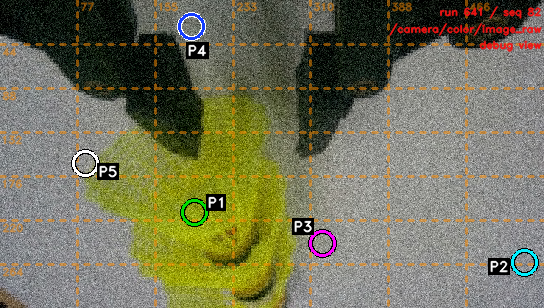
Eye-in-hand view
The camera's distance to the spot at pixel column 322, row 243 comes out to 158 millimetres.
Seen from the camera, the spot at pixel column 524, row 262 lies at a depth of 140 millimetres.
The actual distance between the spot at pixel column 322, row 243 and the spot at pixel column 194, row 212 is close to 82 millimetres.
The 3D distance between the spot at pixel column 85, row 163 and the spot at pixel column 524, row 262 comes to 240 millimetres.
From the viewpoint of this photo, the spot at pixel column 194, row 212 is 109 millimetres away.
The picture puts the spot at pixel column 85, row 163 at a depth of 159 millimetres.
